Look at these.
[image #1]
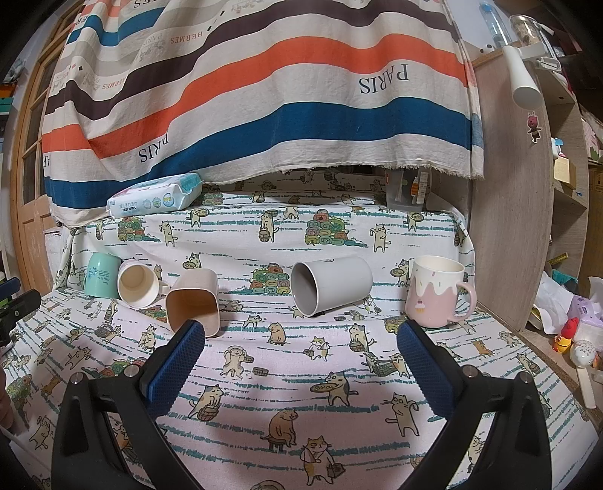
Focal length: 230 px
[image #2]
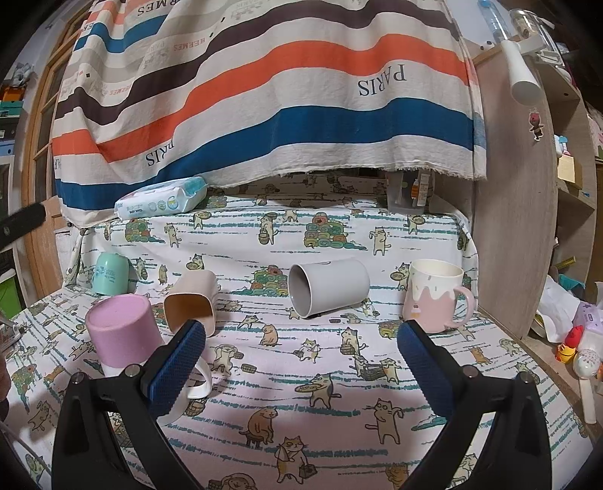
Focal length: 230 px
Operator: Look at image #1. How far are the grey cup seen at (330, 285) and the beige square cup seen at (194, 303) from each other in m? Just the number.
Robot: 0.194
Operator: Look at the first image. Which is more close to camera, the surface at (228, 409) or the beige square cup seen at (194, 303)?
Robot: surface at (228, 409)
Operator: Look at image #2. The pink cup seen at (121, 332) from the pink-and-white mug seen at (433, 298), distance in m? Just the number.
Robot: 0.335
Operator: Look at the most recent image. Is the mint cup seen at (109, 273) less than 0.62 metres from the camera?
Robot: Yes
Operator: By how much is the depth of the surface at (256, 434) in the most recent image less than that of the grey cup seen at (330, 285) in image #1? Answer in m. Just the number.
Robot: 0.168
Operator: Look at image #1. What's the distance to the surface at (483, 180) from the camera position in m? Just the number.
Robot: 0.327
